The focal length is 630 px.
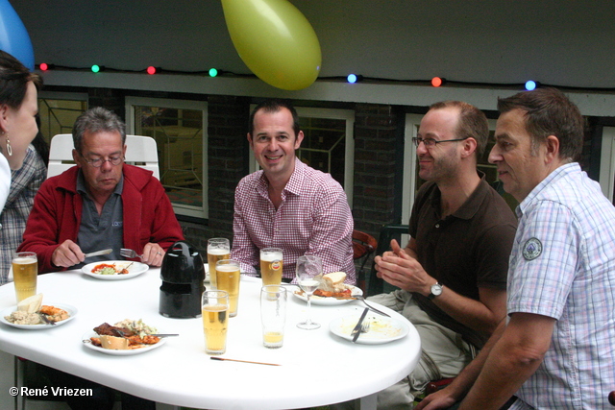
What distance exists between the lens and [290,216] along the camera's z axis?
293 cm

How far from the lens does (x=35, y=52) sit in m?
6.04

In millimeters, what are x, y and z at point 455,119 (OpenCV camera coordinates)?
(597, -344, 2518)

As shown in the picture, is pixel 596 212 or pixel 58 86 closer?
pixel 596 212

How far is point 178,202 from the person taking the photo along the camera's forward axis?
5.75 meters

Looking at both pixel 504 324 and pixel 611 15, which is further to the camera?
pixel 611 15

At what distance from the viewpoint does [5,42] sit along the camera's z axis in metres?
3.97

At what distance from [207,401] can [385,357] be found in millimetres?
530

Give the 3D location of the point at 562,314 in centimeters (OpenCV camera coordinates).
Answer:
(68, 29, 166)

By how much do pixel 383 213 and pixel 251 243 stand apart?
1.59 meters

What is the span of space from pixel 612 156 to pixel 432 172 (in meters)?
1.79

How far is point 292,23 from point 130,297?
222 cm

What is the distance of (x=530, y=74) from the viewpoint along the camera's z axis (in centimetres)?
372

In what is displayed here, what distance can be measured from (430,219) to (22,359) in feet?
5.29

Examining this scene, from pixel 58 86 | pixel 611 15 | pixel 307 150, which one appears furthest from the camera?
pixel 58 86

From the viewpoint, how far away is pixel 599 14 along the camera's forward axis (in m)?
3.48

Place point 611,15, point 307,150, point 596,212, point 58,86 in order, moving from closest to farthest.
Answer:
point 596,212
point 611,15
point 307,150
point 58,86

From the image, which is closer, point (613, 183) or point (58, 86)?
point (613, 183)

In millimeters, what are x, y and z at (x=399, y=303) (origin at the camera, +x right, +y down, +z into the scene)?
(412, 444, 2812)

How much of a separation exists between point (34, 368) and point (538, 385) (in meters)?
2.25

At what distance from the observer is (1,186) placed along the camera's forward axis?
186 centimetres

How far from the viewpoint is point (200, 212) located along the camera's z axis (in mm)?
5582

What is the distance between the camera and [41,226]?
112 inches
